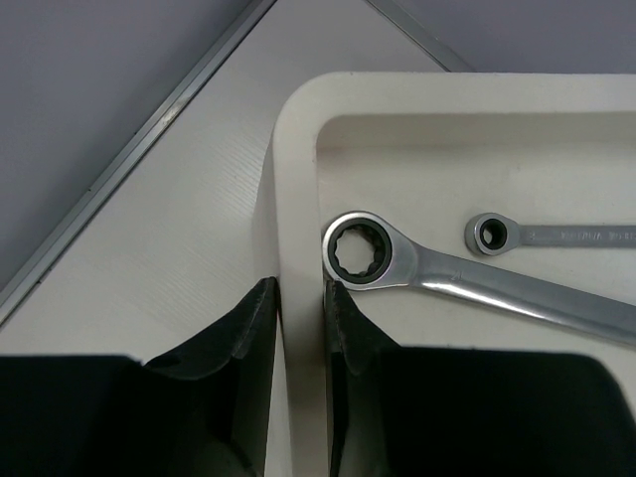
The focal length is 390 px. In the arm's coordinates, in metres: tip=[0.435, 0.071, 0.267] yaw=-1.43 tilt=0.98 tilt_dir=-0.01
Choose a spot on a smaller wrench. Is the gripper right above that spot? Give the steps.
Smaller wrench: at (497, 236)
Where the gripper would land: (299, 289)
Offset right in the picture ~ 0.086 m
Offset up in the picture ~ 0.022 m
Picture right, in the arm's axes = (cos(yaw), sin(yaw)) = (cos(-1.43), sin(-1.43)) = (0.140, -0.990)
Picture up, in the arm's axes = (-sin(yaw), cos(yaw)) = (0.990, 0.140)
Move = offset right * picture right + offset up * picture up = 0.086 * (0.140, -0.990) + 0.022 * (0.990, 0.140) = (0.034, -0.082) m
New position = tip + move = (0.435, 0.071) + (0.034, -0.082) = (0.469, -0.011) m
Length of the move = sqrt(0.034**2 + (-0.082)**2) = 0.089 m
Lined up (within 0.02 m)? 0.089 >= 0.02, so no
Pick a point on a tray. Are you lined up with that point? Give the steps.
Tray: at (299, 119)
Where the gripper would land: (299, 289)
Offset right in the picture ~ -0.005 m
Offset up in the picture ~ 0.057 m
Picture right, in the arm's axes = (cos(yaw), sin(yaw)) = (cos(-1.43), sin(-1.43)) = (0.140, -0.990)
Picture up, in the arm's axes = (-sin(yaw), cos(yaw)) = (0.990, 0.140)
Move = offset right * picture right + offset up * picture up = -0.005 * (0.140, -0.990) + 0.057 * (0.990, 0.140) = (0.056, 0.013) m
New position = tip + move = (0.435, 0.071) + (0.056, 0.013) = (0.491, 0.084) m
Length of the move = sqrt(0.056**2 + 0.013**2) = 0.057 m
Lined up (within 0.02 m)? 0.057 >= 0.02, so no
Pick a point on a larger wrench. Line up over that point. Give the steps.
Larger wrench: at (417, 266)
Where the gripper would land: (299, 289)
Offset right in the picture ~ 0.048 m
Offset up in the picture ~ 0.008 m
Picture right, in the arm's axes = (cos(yaw), sin(yaw)) = (cos(-1.43), sin(-1.43)) = (0.140, -0.990)
Picture up, in the arm's axes = (-sin(yaw), cos(yaw)) = (0.990, 0.140)
Move = offset right * picture right + offset up * picture up = 0.048 * (0.140, -0.990) + 0.008 * (0.990, 0.140) = (0.015, -0.046) m
New position = tip + move = (0.435, 0.071) + (0.015, -0.046) = (0.450, 0.025) m
Length of the move = sqrt(0.015**2 + (-0.046)**2) = 0.048 m
Lined up already (within 0.02 m)? 0.048 >= 0.02, so no
